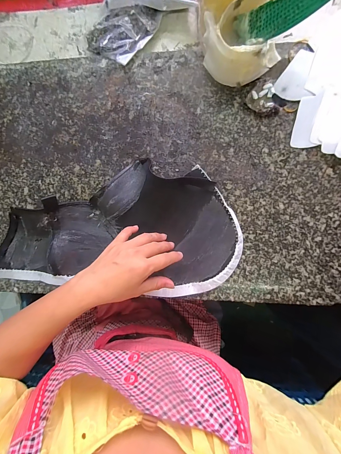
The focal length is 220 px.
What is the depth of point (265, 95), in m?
0.315
